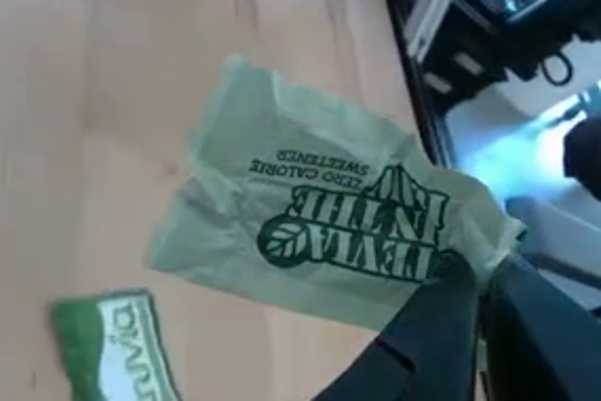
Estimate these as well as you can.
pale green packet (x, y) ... 323,203
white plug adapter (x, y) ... white plug adapter not found
